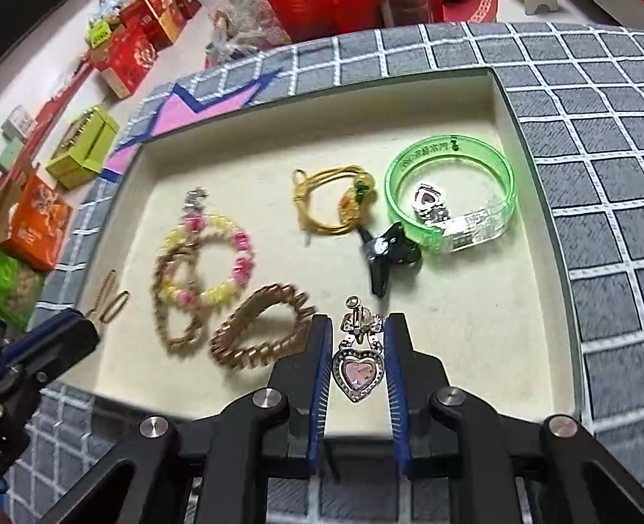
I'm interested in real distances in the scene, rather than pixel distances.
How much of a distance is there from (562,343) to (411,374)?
89 millimetres

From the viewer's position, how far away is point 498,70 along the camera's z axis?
247 mm

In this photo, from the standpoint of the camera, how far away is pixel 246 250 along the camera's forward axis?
225 millimetres

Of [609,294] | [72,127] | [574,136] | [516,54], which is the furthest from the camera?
[72,127]

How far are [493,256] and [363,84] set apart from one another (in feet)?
0.467

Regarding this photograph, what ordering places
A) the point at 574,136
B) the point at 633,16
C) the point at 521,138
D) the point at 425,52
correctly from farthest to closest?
the point at 633,16
the point at 425,52
the point at 574,136
the point at 521,138

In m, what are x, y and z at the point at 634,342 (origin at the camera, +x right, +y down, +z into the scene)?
(0.152, 0.044, 0.133)

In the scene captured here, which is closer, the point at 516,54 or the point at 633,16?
the point at 516,54

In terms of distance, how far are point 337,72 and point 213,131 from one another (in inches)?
5.01

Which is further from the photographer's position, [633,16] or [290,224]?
[633,16]

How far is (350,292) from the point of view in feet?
0.642

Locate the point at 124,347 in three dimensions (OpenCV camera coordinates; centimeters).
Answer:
(-13.9, 6.2, 23.1)

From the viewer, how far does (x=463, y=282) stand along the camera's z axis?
17.8 centimetres

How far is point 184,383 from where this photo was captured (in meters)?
0.203

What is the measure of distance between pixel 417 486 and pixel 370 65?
0.319 metres

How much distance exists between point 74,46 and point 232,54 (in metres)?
2.114

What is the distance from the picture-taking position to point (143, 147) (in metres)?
0.292

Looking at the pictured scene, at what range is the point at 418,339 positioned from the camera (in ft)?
0.567

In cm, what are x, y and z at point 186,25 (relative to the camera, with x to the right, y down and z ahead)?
(-102.5, -166.4, 216.2)

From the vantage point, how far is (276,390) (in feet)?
0.280

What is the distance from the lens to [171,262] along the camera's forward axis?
23.6 centimetres

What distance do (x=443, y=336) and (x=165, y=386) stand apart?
0.164 m

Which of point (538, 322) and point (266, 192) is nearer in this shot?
point (538, 322)
